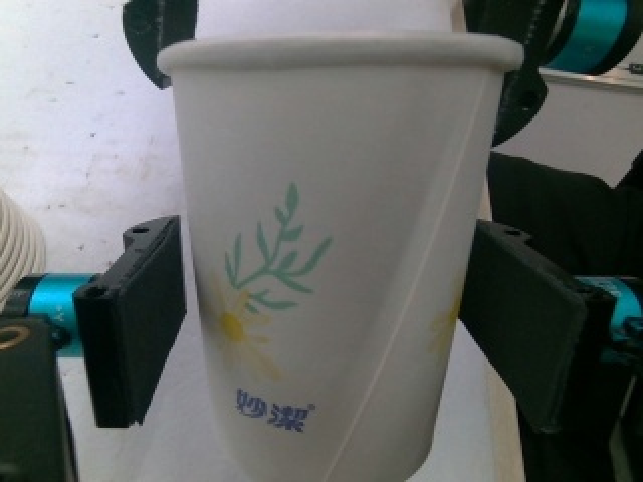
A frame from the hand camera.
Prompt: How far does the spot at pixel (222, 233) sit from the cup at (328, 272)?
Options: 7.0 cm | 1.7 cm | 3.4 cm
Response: 1.7 cm

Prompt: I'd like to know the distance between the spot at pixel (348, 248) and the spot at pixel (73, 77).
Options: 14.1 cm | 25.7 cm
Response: 25.7 cm

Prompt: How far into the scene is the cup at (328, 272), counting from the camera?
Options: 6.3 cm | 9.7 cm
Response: 6.3 cm

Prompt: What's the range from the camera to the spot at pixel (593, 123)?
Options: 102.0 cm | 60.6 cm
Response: 102.0 cm

